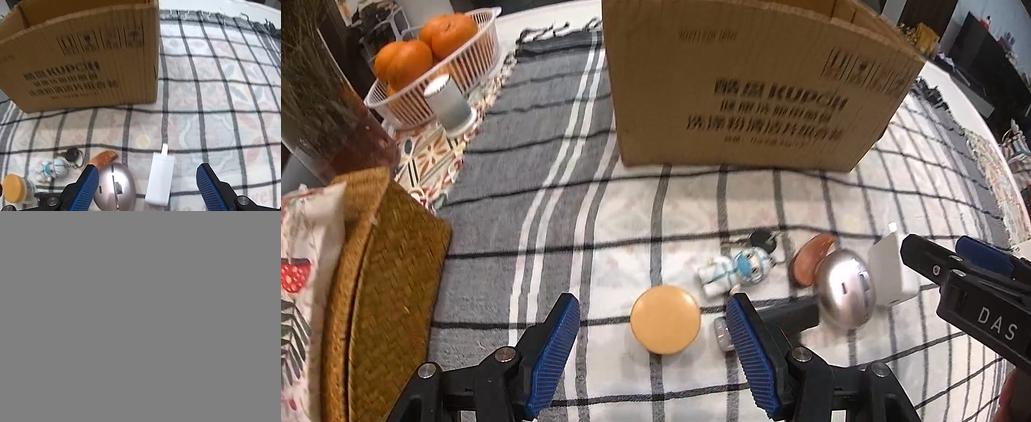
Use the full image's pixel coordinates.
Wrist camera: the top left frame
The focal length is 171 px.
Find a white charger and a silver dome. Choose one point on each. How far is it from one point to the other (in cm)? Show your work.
White charger: at (160, 179), depth ≈ 15.9 cm
Silver dome: at (115, 190), depth ≈ 16.7 cm
Gap in the image plane ≈ 4.9 cm
Depth gap = 16.7 − 15.9 = 0.8 cm
Straight-line distance = √(gap in the image plane² + depth gap²) = √(4.9² + 0.8²) = 5.0 cm
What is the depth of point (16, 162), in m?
0.21
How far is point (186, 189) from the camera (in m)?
0.19
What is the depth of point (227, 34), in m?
0.33
